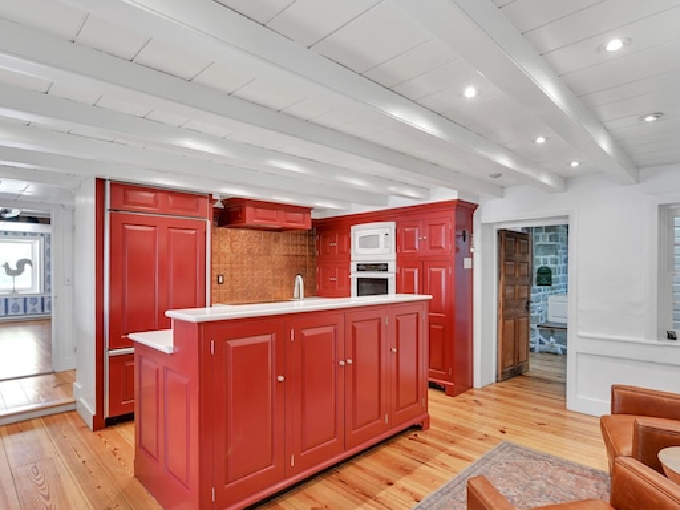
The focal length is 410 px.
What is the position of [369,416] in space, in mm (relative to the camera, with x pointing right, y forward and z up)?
(231, 3042, -1234)

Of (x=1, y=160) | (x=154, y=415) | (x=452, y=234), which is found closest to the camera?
(x=154, y=415)

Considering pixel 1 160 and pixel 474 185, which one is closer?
pixel 1 160

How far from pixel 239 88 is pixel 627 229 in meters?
3.68

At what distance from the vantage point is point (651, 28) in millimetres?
1548

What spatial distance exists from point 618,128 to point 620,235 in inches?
61.3

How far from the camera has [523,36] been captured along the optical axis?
1.60 m

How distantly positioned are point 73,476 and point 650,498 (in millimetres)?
3301

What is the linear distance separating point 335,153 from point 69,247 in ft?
13.9

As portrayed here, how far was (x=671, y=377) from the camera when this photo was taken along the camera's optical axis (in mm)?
3512

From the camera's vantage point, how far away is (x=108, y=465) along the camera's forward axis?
290cm

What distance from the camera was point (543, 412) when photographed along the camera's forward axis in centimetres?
398

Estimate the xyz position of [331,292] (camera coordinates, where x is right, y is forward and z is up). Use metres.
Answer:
(-0.12, 5.96, -0.57)

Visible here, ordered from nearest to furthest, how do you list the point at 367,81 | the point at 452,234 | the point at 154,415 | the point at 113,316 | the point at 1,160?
the point at 367,81 → the point at 154,415 → the point at 1,160 → the point at 113,316 → the point at 452,234

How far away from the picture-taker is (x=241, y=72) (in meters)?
1.75

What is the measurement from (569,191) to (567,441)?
241 centimetres

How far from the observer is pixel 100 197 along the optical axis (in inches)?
143

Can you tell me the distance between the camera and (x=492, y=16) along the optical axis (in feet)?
4.50

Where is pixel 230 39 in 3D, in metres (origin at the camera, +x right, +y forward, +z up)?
(-0.38, 1.45, 0.75)

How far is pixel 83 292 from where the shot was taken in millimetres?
3936

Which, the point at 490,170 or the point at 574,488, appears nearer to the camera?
the point at 574,488

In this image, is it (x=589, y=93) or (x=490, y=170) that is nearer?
(x=589, y=93)

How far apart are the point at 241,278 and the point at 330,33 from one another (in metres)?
4.09
